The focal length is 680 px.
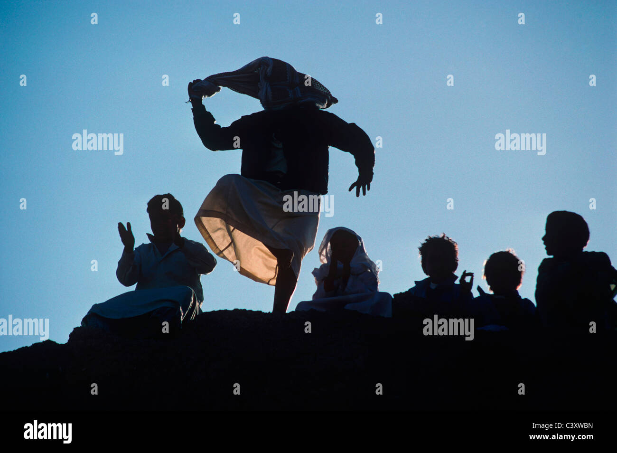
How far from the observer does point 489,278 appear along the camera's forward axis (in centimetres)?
641

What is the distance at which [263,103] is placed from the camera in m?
6.89

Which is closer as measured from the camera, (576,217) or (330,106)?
(576,217)

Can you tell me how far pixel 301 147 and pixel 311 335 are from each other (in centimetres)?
192

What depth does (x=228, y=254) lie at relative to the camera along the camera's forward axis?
22.3 ft

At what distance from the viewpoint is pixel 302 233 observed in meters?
6.35

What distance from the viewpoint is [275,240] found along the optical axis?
6.24 m

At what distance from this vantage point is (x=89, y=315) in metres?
5.80

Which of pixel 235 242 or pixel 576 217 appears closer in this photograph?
pixel 576 217

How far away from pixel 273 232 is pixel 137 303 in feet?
4.51

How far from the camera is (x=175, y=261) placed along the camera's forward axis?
6344mm

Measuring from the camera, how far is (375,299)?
21.0ft

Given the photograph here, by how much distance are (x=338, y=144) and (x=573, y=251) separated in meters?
2.54

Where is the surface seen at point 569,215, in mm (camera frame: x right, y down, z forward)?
(2201, -90, 5695)

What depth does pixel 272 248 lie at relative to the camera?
6293 mm

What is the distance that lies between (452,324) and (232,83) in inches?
129

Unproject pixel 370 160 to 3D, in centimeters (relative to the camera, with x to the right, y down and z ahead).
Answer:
(63, -67, 688)

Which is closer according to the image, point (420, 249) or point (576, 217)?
point (576, 217)

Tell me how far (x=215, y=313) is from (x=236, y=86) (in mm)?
2360

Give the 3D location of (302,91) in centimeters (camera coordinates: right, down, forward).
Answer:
(-7, -137, 686)

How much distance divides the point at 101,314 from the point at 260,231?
1593 mm
